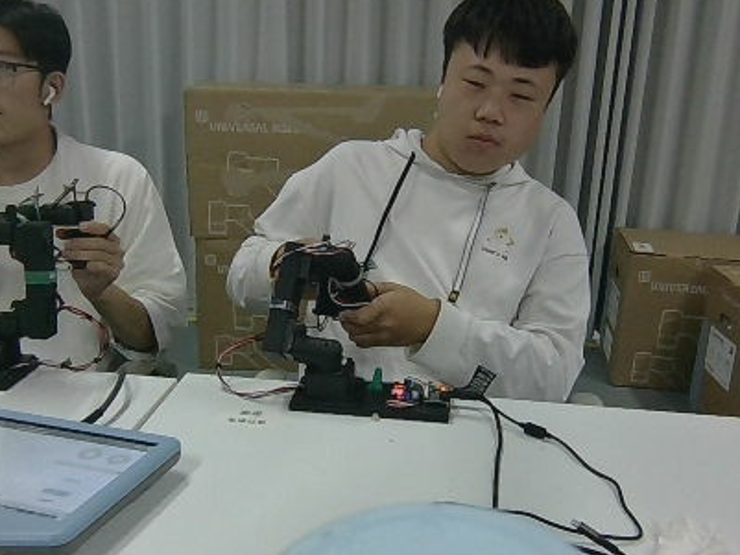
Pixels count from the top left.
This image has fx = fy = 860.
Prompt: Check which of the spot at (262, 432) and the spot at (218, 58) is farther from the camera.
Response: The spot at (218, 58)

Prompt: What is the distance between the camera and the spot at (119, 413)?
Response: ~1.02 m

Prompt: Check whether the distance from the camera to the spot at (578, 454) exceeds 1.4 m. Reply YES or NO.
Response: NO

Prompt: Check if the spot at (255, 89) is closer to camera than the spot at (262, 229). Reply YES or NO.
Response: NO

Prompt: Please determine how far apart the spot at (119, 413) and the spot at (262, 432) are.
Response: ~0.18 m

